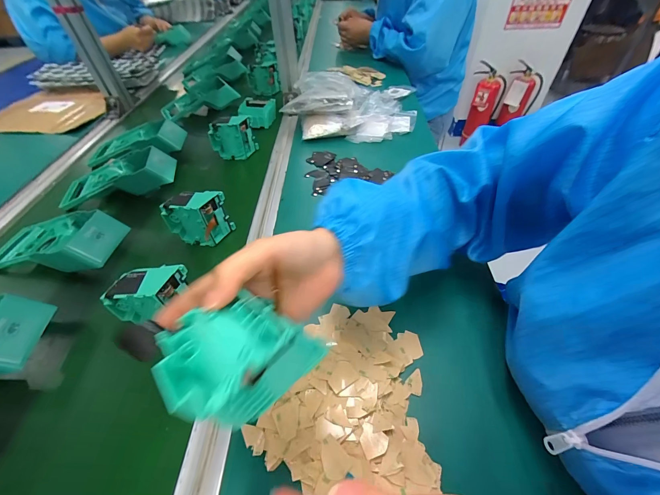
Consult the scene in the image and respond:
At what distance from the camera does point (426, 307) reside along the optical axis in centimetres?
35.2

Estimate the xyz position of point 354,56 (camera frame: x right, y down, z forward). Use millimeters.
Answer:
(87, -682, 1050)

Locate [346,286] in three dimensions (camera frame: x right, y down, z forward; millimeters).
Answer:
(14, 34, 254)

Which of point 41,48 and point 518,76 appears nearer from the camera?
point 41,48

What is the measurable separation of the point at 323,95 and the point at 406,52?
0.432m

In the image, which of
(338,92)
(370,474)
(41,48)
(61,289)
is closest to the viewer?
(370,474)

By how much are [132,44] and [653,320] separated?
1.496m

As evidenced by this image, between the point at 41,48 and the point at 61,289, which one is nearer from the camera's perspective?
the point at 61,289

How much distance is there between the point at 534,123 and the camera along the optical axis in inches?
10.10

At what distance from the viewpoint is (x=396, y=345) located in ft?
1.067

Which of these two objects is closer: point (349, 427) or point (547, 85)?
point (349, 427)

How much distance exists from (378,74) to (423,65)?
0.531 ft

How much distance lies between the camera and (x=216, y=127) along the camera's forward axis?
1.798ft

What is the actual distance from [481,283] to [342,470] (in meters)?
0.255

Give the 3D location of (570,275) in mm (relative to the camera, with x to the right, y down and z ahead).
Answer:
(172, 20, 210)

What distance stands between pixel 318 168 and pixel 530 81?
6.276 ft

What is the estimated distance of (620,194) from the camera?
0.614ft

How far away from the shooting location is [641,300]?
16.9 centimetres

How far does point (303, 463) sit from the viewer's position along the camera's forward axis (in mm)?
249

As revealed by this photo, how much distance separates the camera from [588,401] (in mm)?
190

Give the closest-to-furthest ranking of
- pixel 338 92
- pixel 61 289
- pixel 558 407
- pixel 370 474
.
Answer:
pixel 558 407 < pixel 370 474 < pixel 61 289 < pixel 338 92

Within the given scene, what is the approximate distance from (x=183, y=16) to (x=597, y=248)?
1.825 metres

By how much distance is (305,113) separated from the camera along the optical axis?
618mm
